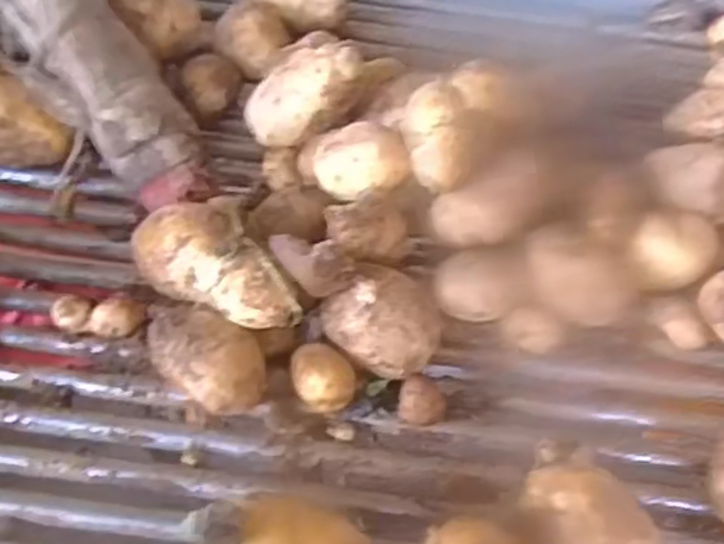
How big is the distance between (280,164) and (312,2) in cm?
19.6

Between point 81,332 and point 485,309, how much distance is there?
283 mm

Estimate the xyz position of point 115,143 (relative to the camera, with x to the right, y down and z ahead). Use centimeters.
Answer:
(-19.0, -9.7, 65.4)

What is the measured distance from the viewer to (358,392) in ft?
1.71

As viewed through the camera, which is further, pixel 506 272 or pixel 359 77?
pixel 359 77

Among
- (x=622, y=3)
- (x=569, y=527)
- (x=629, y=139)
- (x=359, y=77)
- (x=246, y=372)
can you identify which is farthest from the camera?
(x=622, y=3)

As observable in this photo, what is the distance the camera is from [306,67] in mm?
627

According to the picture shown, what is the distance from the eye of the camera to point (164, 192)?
636 millimetres

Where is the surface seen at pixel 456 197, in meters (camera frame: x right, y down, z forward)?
(0.065, -0.049, 0.548)

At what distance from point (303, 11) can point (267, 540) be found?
20.33 inches

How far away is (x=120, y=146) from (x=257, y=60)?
0.15 meters

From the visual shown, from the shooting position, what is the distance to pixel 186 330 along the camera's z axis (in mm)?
530

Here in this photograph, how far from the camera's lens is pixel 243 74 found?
0.73 m

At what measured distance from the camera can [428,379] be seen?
53.0cm

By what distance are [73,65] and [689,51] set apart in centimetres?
55.7

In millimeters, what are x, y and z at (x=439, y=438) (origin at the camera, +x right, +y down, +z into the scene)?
(52, 112, 522)

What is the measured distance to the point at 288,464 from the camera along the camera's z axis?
0.51m

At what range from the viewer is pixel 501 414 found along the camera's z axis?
538mm

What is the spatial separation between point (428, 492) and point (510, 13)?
0.56 m

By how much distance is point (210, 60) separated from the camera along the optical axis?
2.344 ft

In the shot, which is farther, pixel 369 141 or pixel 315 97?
pixel 315 97

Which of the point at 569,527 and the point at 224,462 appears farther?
the point at 224,462

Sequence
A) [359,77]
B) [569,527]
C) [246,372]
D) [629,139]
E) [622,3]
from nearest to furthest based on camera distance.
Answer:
1. [569,527]
2. [246,372]
3. [359,77]
4. [629,139]
5. [622,3]
